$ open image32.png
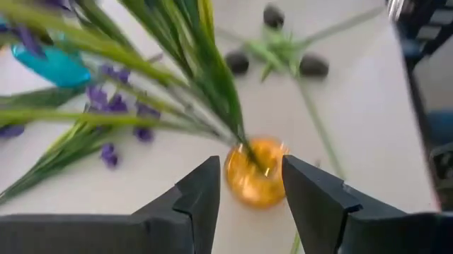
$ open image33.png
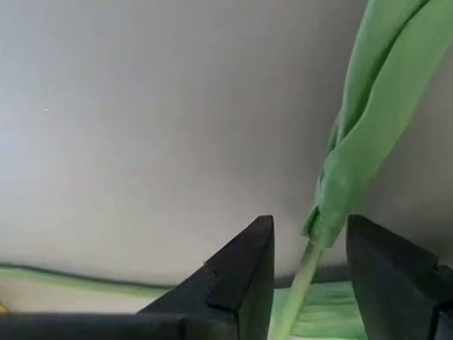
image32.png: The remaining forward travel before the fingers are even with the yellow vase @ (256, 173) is 8.8 centimeters.
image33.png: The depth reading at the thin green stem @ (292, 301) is 12.3 centimeters.
